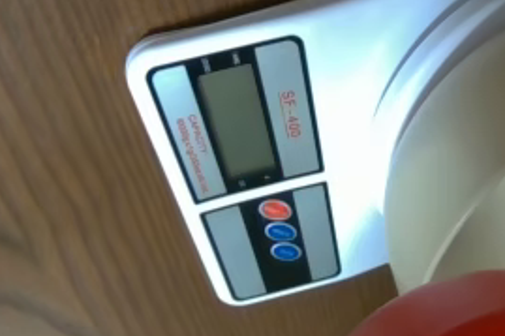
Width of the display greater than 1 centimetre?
Yep

